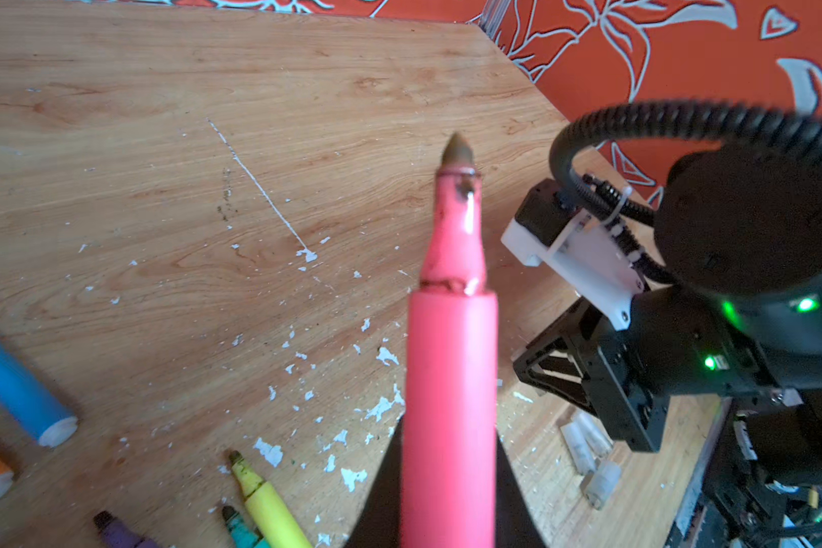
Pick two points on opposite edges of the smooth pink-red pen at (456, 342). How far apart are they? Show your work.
True span ≈ 1.4 cm
Endpoints: (408, 342), (496, 343)
Span in pixels = √((496 - 408)² + (343 - 342)²) = 88 px
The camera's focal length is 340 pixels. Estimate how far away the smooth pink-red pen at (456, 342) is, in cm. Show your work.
Distance from the camera = focal length · true span / span in pixels = 340 · 1.4 / 88 = 5.4 cm
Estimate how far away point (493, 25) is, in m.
0.785
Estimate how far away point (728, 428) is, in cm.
36.6
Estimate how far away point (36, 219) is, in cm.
23.9
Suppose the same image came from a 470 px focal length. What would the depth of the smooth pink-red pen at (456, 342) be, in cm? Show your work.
Distance from the camera = focal length · true span / span in pixels = 470 · 1.4 / 88 = 7.5 cm
